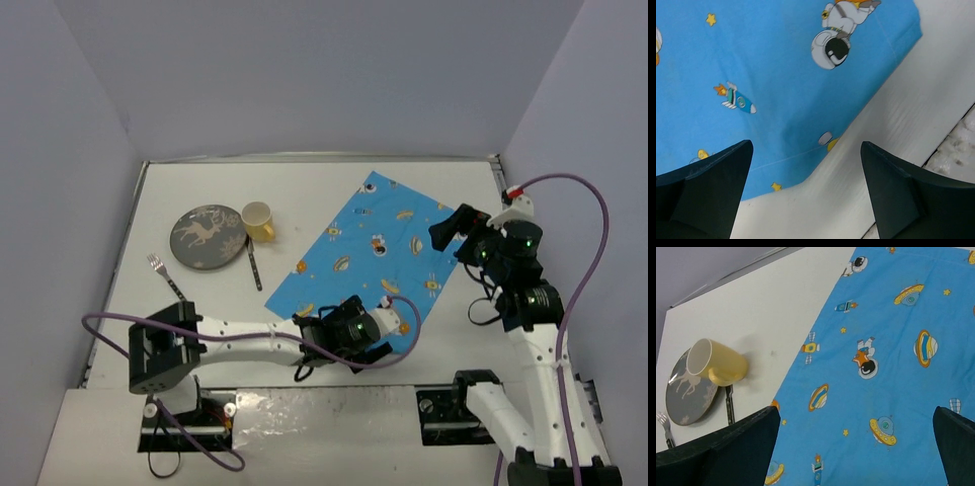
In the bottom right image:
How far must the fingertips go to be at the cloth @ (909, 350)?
Around 29.4 centimetres, I'd say.
